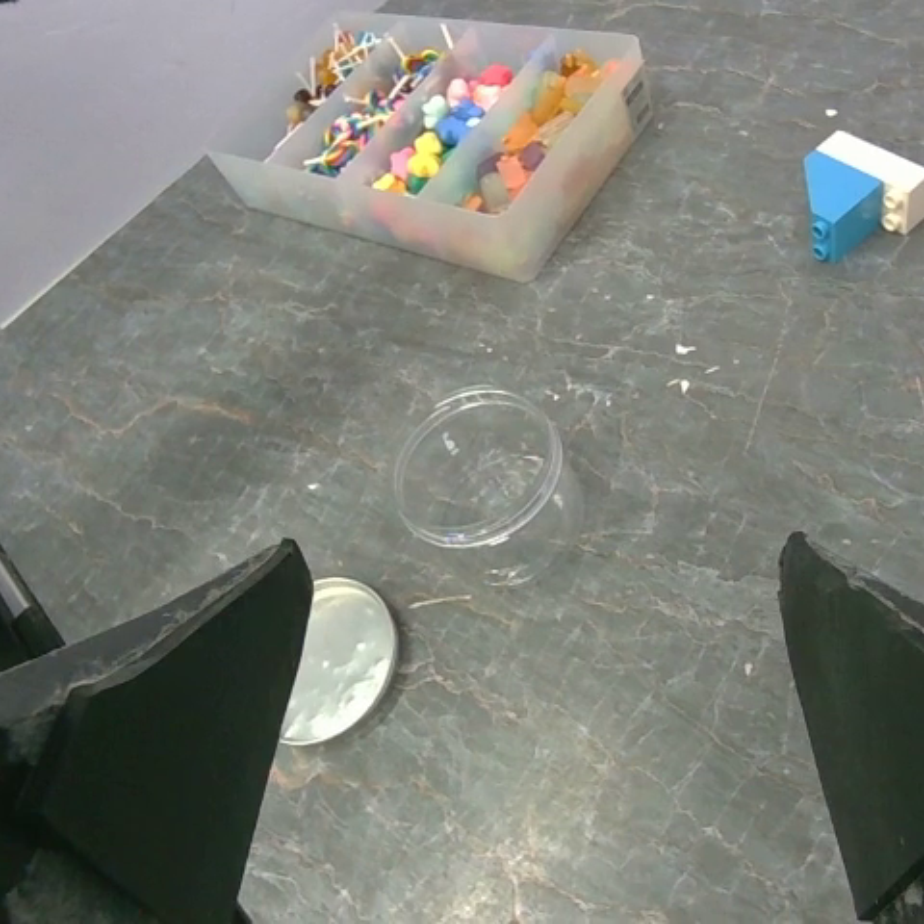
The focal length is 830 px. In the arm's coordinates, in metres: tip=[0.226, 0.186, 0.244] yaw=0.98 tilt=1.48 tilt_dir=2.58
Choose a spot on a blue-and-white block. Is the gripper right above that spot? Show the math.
Blue-and-white block: at (846, 191)
Where the gripper would land: (703, 814)
Offset right in the picture ~ 0.111 m
Offset up in the picture ~ 0.302 m
Picture right, in the arm's axes = (cos(yaw), sin(yaw)) = (cos(0.98), sin(0.98)) = (0.557, 0.830)
Picture up, in the arm's axes = (-sin(yaw), cos(yaw)) = (-0.830, 0.557)
Move = offset right * picture right + offset up * picture up = 0.111 * (0.557, 0.830) + 0.302 * (-0.830, 0.557) = (-0.189, 0.260) m
Target = tip + move = (0.226, 0.186) + (-0.189, 0.260) = (0.037, 0.446) m
Length of the move = sqrt((-0.189)**2 + 0.260**2) = 0.321 m
Lined up (within 0.02 m)? 0.321 >= 0.02, so no
